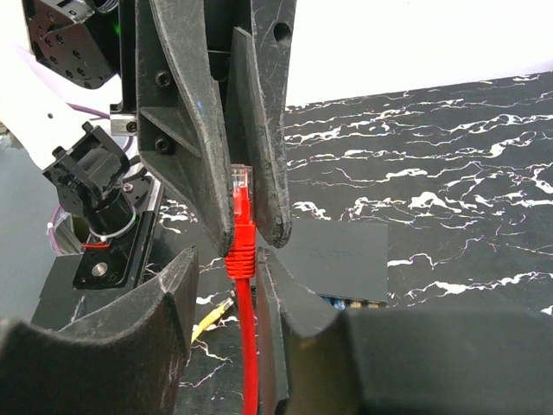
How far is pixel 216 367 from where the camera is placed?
362 millimetres

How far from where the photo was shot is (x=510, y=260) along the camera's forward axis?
1.353 ft

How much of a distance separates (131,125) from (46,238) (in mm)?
439

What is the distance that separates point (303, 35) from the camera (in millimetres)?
629

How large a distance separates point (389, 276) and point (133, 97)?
33.2 cm

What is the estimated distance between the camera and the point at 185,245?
18.63 inches

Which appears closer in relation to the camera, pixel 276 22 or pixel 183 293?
pixel 183 293

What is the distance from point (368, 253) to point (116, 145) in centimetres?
31.1

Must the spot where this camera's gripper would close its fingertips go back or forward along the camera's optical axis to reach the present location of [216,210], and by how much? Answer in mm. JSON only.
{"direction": "back", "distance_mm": 23}

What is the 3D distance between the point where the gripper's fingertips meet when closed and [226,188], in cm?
3.5

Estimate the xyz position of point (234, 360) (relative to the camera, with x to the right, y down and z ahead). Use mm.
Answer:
(-42, 151, 366)

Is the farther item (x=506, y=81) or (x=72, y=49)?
(x=506, y=81)

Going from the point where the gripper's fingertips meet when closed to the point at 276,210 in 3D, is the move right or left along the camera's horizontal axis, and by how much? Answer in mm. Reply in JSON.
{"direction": "right", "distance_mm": 20}

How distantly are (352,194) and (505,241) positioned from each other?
176 millimetres

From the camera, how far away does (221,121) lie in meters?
0.129

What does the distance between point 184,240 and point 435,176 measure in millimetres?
340

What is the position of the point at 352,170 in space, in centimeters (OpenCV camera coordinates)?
(10.4, -5.1, 53.5)

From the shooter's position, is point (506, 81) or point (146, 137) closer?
point (146, 137)

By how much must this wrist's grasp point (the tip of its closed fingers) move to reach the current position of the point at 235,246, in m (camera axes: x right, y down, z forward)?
(0.005, -0.005, -0.012)

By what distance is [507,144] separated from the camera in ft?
1.756

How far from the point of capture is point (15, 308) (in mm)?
436

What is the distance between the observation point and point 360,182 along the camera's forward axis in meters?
0.517

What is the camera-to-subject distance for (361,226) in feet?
1.417

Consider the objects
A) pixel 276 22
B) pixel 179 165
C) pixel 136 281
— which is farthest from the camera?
pixel 136 281

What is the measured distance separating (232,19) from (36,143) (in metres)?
0.335

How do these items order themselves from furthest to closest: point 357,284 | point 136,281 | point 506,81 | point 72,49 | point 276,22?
point 506,81 > point 136,281 > point 357,284 > point 72,49 > point 276,22

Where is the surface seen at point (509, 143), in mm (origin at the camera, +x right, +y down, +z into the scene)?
(317, -87, 537)
